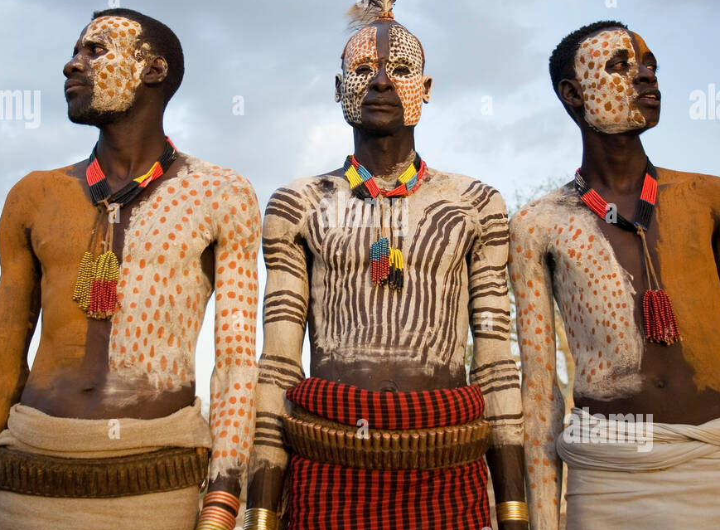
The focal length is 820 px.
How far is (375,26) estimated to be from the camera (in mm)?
4329

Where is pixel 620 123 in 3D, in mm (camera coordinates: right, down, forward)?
(1329, -721, 4156)

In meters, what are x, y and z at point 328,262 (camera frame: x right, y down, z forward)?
(-0.15, -0.01, 3.95)

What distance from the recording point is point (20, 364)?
376 centimetres

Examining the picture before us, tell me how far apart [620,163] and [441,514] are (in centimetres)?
201

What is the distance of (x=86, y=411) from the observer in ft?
11.1

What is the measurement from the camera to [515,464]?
376cm

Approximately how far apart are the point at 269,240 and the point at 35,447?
4.60 feet

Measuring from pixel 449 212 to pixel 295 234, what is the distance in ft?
2.51

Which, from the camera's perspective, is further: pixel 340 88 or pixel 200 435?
pixel 340 88

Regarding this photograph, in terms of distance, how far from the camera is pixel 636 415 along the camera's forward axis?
3737 mm

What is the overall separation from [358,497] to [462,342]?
3.00 feet

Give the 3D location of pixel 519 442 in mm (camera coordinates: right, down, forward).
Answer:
(737, 821, 3804)

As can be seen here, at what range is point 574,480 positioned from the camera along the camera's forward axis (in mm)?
3856

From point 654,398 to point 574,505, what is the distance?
0.62 meters

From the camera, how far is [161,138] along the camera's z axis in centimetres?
400

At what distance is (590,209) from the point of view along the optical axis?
13.6ft

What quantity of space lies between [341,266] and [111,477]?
139 cm

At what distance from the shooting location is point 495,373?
153 inches
